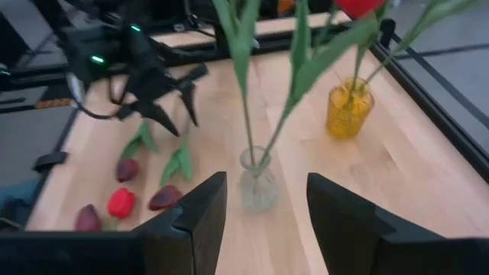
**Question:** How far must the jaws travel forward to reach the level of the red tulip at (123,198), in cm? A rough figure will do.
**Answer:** 22 cm

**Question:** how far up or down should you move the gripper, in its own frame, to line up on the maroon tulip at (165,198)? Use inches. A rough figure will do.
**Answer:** down 6 in

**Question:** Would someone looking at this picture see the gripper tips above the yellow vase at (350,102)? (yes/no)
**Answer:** no

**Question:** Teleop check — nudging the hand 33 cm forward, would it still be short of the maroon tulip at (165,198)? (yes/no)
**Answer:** no

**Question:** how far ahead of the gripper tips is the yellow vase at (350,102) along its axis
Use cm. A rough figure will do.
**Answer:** 30 cm

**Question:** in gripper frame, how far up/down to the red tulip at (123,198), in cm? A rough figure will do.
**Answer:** down 16 cm

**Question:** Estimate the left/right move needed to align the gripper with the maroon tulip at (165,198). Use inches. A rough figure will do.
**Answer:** left 5 in

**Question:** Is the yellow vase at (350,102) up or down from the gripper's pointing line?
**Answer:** down

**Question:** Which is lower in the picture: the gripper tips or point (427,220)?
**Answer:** point (427,220)

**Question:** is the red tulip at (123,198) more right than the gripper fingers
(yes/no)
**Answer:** no

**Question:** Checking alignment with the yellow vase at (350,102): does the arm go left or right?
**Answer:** right

